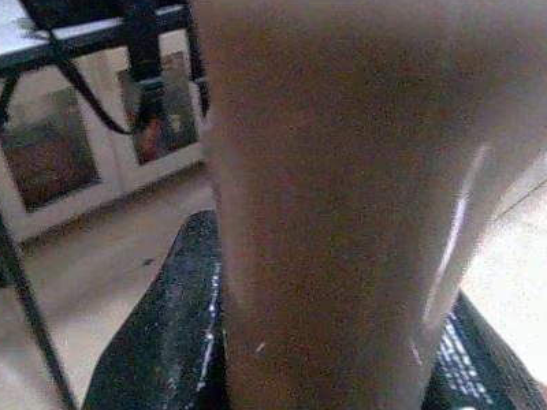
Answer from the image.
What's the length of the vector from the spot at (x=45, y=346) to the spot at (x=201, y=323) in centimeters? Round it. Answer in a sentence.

It comes to 84 centimeters.

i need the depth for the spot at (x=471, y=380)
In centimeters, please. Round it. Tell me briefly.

About 6 centimeters.

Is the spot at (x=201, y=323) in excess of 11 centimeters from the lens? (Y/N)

N

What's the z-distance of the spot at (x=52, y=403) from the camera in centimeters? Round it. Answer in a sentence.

I'd say 94 centimeters.

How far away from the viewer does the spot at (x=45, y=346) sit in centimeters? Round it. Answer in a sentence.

I'd say 81 centimeters.

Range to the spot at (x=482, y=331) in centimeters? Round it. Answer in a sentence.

It's about 6 centimeters away.

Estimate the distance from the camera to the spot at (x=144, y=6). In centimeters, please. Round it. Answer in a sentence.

Its depth is about 64 centimeters.

